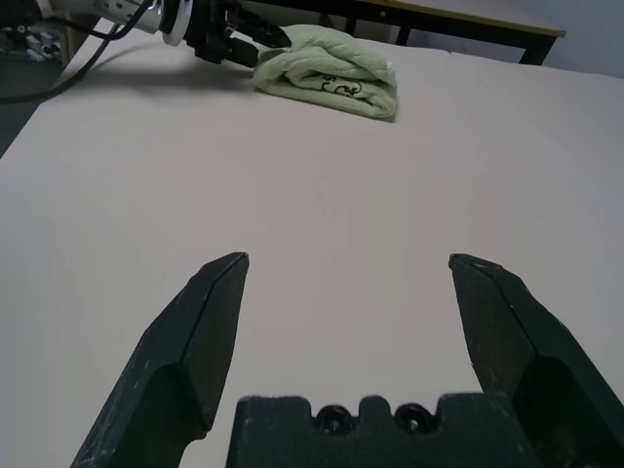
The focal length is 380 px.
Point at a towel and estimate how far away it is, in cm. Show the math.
Position in the image: (328, 68)
Opposite edges: (260, 52), (395, 83)
Span in the image = sqrt((395 - 260)^2 + (83 - 52)^2) = 139 px
Actual span ≈ 16.3 cm
Depth = focal length * actual span / span in the image = 380 * 16.3 / 139 = 44.6 cm
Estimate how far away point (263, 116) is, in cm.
38.0
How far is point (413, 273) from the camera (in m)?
0.262
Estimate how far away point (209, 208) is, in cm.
27.1
